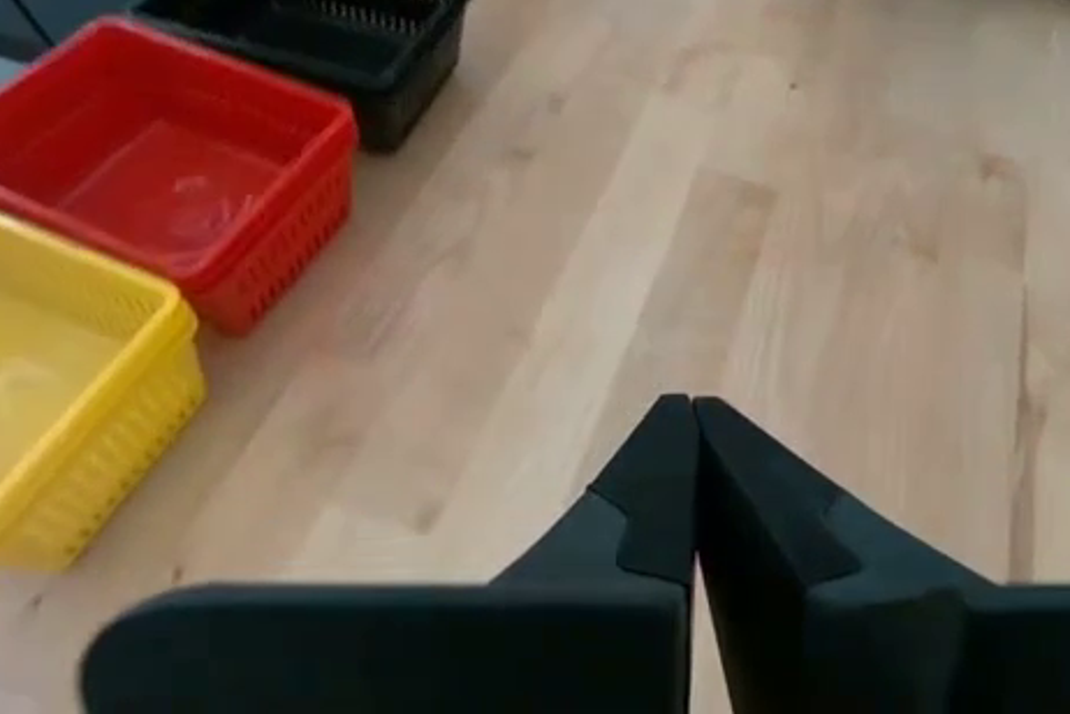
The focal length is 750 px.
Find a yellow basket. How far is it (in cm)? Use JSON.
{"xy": [38, 362], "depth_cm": 32.5}
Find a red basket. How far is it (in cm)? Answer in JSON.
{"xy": [149, 144], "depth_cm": 40.3}
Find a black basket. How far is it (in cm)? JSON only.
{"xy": [330, 8], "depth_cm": 46.7}
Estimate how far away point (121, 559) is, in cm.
29.6
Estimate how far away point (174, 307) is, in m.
0.281
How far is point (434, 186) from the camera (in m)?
0.416
